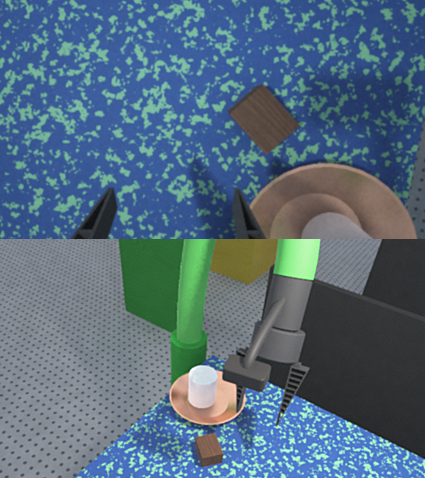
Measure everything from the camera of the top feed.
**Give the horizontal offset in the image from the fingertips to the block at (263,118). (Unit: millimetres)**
Right: 70 millimeters

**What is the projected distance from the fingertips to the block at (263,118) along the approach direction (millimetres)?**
78 millimeters

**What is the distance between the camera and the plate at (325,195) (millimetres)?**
220 millimeters

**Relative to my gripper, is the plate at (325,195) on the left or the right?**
Right

